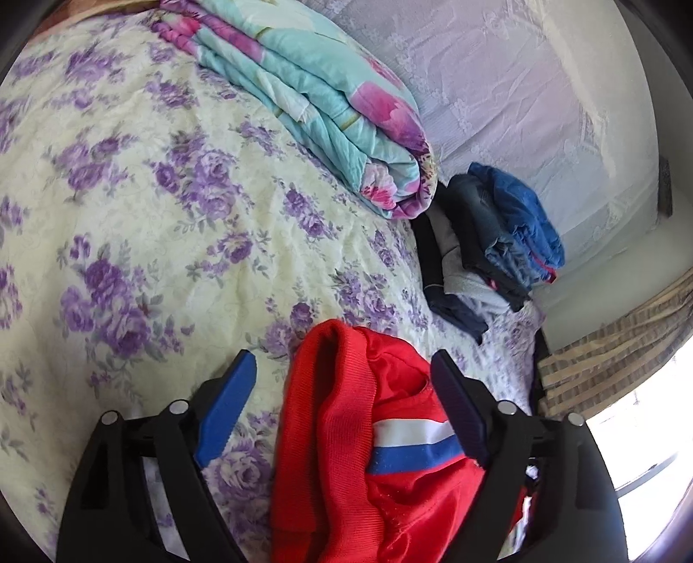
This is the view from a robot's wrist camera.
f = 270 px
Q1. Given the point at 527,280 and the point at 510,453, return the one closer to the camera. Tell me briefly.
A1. Closer: the point at 510,453

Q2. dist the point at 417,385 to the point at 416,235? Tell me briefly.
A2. Around 32.4 centimeters.

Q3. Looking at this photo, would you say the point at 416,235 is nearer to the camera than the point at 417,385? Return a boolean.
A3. False

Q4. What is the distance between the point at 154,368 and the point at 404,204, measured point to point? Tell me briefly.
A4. 31.0 centimeters

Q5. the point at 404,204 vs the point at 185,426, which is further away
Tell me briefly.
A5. That's the point at 404,204.

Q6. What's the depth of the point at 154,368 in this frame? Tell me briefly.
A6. Looks like 8.1 centimeters.

